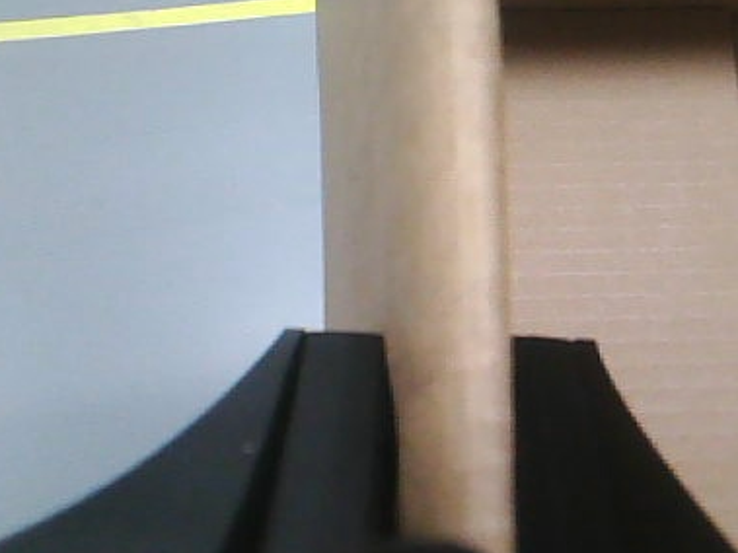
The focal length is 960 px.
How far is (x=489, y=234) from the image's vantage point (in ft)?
0.296

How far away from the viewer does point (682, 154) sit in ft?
1.051

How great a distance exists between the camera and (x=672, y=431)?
1.000ft

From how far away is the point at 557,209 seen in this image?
12.36 inches

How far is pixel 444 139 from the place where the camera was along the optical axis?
96 millimetres

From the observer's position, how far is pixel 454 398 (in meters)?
0.089

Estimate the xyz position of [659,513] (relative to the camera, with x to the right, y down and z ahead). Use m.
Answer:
(0.024, 0.020, 0.082)

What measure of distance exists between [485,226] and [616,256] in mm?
232

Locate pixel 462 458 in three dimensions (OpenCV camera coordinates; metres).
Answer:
(0.008, 0.016, 0.086)

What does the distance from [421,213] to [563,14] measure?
254 millimetres

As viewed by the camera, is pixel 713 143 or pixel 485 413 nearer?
pixel 485 413

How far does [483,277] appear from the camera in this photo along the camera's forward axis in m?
0.090

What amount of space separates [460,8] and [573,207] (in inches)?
8.89

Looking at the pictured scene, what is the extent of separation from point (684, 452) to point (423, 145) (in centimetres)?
23.4

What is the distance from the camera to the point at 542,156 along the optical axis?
318mm

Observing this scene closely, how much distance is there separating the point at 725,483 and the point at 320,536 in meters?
0.256

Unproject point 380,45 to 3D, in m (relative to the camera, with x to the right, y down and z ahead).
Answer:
(0.001, -0.030, 0.124)

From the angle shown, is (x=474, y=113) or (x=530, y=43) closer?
(x=474, y=113)

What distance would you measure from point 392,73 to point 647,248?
216 millimetres

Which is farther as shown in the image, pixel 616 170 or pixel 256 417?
pixel 616 170

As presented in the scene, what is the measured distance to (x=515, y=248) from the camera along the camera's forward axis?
0.308 meters
